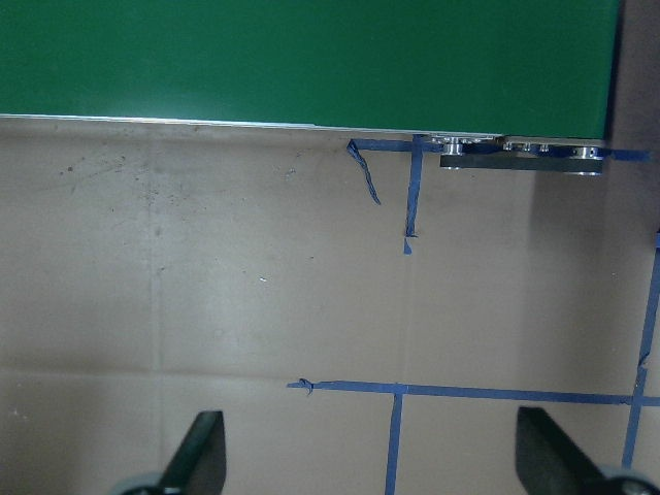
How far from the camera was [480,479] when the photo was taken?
1.626 ft

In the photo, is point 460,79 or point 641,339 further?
point 641,339

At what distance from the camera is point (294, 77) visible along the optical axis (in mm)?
371

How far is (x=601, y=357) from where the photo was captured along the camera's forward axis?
47.3 centimetres

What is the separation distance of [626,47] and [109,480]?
2.174 feet

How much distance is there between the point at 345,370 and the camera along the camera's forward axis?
482 millimetres

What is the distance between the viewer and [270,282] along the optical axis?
1.541ft

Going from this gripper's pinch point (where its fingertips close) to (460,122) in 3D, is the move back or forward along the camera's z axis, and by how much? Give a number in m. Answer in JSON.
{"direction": "forward", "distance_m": 0.212}

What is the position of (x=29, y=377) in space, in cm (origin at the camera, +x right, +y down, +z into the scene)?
(-31.2, 13.4, 49.2)

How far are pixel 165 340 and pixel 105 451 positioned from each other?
14.1 cm

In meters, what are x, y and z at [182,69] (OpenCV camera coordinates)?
(-0.117, -0.138, 0.372)

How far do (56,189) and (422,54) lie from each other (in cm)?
35.9

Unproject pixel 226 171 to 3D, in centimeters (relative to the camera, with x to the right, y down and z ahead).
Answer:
(-10.0, -7.2, 45.4)

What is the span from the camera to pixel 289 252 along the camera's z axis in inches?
18.30

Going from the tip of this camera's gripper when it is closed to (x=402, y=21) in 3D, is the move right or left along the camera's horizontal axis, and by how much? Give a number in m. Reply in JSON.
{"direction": "right", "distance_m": 0.042}

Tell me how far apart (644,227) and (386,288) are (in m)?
0.25

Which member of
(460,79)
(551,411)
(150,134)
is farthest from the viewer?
(551,411)

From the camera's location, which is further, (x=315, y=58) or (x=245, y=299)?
(x=245, y=299)

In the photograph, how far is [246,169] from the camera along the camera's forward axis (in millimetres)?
453

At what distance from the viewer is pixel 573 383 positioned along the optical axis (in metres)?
0.48

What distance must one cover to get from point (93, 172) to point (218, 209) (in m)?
0.12

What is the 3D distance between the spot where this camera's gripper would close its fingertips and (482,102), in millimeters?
289

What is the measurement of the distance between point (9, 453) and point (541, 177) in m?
0.61

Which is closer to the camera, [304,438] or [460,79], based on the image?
[460,79]

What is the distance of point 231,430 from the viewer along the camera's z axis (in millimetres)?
495

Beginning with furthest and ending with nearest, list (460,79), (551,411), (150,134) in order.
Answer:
(551,411)
(150,134)
(460,79)

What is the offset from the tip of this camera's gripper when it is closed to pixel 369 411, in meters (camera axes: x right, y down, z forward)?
(0.026, 0.110, 0.328)
